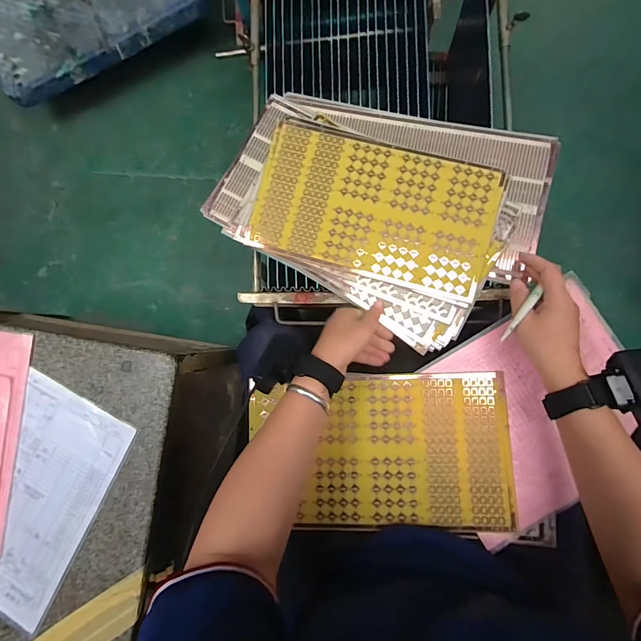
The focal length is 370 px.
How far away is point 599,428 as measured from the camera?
0.355 meters

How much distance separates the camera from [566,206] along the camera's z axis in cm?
96.5

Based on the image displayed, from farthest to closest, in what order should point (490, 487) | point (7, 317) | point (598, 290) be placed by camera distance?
point (598, 290)
point (7, 317)
point (490, 487)

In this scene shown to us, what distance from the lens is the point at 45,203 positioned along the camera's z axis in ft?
3.531

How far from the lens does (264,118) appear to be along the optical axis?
52.5 cm

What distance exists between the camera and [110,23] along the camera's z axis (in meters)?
0.907

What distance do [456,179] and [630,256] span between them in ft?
2.502

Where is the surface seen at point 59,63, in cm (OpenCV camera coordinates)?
(-66.1, -65.1, 93.0)

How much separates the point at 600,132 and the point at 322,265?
0.916 meters

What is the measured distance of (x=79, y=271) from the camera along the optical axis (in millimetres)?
1049

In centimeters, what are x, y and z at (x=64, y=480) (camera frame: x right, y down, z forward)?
(-33.7, 21.1, 48.5)

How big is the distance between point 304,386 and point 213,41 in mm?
1064

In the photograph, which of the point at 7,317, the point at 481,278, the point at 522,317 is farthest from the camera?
the point at 7,317

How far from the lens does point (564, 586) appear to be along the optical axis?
0.401 meters

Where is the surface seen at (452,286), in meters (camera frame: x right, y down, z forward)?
(0.175, -0.045, 0.487)

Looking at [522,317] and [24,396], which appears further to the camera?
[24,396]

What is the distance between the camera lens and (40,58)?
92.6 cm

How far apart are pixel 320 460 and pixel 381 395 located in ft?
0.369

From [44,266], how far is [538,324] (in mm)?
1227

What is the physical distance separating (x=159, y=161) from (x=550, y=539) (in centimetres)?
121.2

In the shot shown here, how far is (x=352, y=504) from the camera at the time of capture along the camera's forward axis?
1.483ft

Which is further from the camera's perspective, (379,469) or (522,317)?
(379,469)
